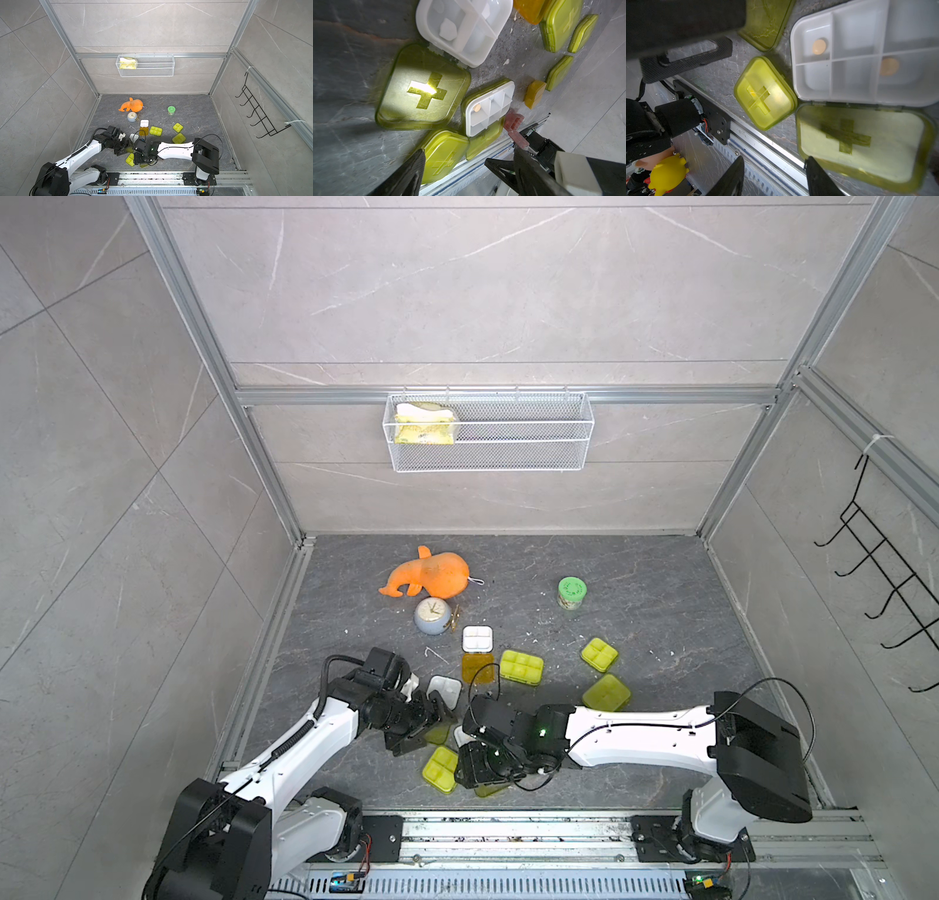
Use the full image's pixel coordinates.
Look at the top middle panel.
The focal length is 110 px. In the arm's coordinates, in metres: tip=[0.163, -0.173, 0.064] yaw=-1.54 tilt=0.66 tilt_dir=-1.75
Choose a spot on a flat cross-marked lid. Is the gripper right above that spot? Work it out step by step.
Flat cross-marked lid: at (423, 88)
Going straight down, the gripper lands at: (442, 118)
Gap right in the picture ~ -0.012 m
Gap up in the picture ~ 0.043 m
Picture right, in the arm's axes = (cos(yaw), sin(yaw)) = (cos(-1.54), sin(-1.54)) = (0.031, -1.000)
Picture up, in the arm's axes = (-sin(yaw), cos(yaw)) = (1.000, 0.031)
Move = gap right * picture right + gap up * picture up = -0.012 * (0.031, -1.000) + 0.043 * (1.000, 0.031) = (0.043, 0.013) m
Goal = tip + move = (0.163, -0.173) + (0.043, 0.013) = (0.206, -0.160) m
Distance to move = sqrt(0.043**2 + 0.013**2) = 0.045 m
Lined up (within 0.02 m)? 0.045 >= 0.02, so no
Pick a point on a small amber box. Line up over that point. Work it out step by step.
Small amber box: at (534, 94)
Going straight down, the gripper lands at: (442, 118)
Gap right in the picture ~ 0.203 m
Gap up in the picture ~ -0.041 m (measured in the arm's xy plane; from this camera angle, the point appears above the landing spot)
Picture right, in the arm's axes = (cos(yaw), sin(yaw)) = (cos(-1.54), sin(-1.54)) = (0.031, -1.000)
Picture up, in the arm's axes = (-sin(yaw), cos(yaw)) = (1.000, 0.031)
Move = gap right * picture right + gap up * picture up = 0.203 * (0.031, -1.000) + (-0.041) * (1.000, 0.031) = (-0.035, -0.204) m
Goal = tip + move = (0.163, -0.173) + (-0.035, -0.204) = (0.128, -0.377) m
Distance to move = sqrt((-0.035)**2 + (-0.204)**2) = 0.207 m
Lined up already (within 0.02 m)? 0.207 >= 0.02, so no
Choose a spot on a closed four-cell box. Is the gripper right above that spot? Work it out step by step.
Closed four-cell box: at (445, 156)
Going straight down, the gripper lands at: (442, 118)
Gap right in the picture ~ -0.011 m (measured in the arm's xy plane; from this camera angle, the point appears right of the landing spot)
Gap up in the picture ~ -0.042 m
Picture right, in the arm's axes = (cos(yaw), sin(yaw)) = (cos(-1.54), sin(-1.54)) = (0.031, -1.000)
Picture up, in the arm's axes = (-sin(yaw), cos(yaw)) = (1.000, 0.031)
Move = gap right * picture right + gap up * picture up = -0.011 * (0.031, -1.000) + (-0.042) * (1.000, 0.031) = (-0.042, 0.010) m
Goal = tip + move = (0.163, -0.173) + (-0.042, 0.010) = (0.121, -0.163) m
Distance to move = sqrt((-0.042)**2 + 0.010**2) = 0.043 m
Lined up (within 0.02 m)? 0.043 >= 0.02, so no
